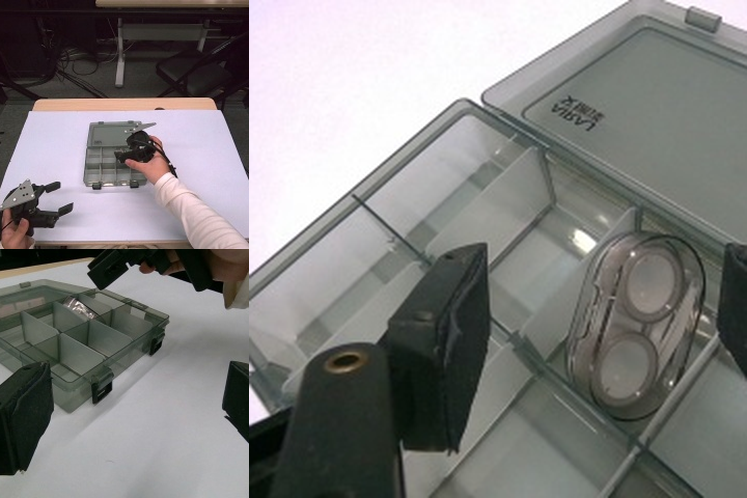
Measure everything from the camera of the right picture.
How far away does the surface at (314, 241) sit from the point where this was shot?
Somewhere near 195 millimetres.
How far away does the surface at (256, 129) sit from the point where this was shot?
Somewhere near 295 millimetres.
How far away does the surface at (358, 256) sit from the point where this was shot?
Somewhere near 215 millimetres.
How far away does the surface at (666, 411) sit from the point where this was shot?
Somewhere near 149 millimetres.
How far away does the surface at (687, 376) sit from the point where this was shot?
Somewhere near 151 millimetres.
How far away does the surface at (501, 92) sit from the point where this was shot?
Somewhere near 232 millimetres.
